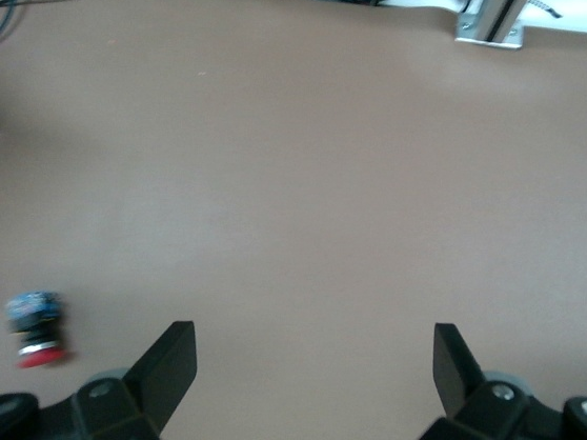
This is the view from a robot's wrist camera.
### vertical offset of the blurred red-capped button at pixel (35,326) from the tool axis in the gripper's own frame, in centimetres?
10.9cm down.

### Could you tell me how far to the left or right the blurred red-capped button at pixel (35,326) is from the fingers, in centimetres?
32.3cm left.

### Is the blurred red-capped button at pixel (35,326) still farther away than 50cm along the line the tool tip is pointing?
No.

